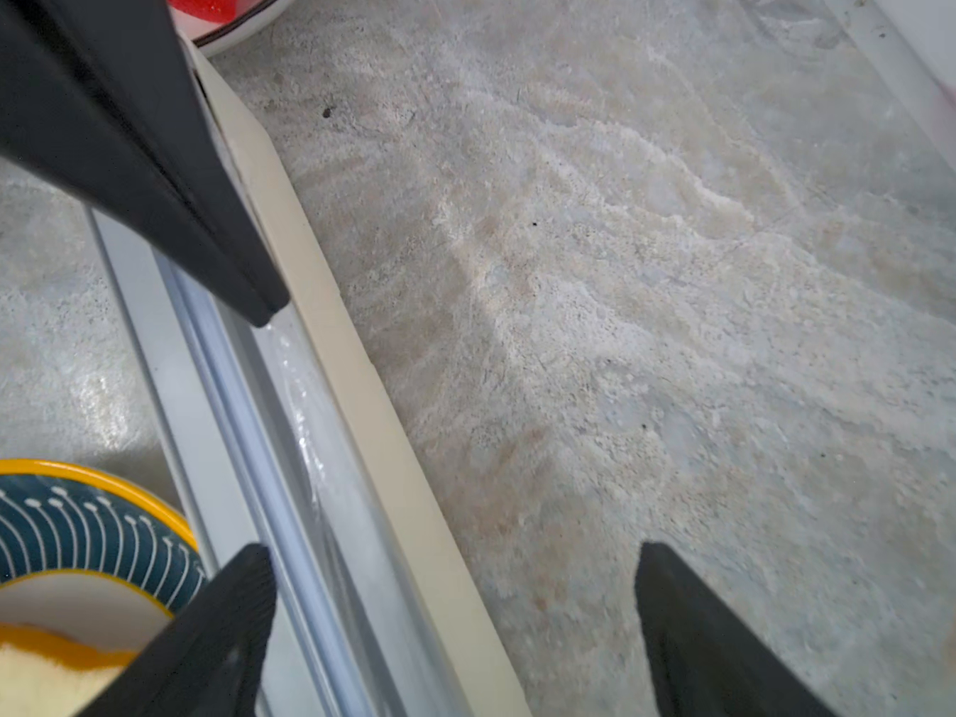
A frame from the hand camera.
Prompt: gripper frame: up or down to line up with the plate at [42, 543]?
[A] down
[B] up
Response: [A]

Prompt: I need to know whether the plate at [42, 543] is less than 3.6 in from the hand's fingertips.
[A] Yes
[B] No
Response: [B]

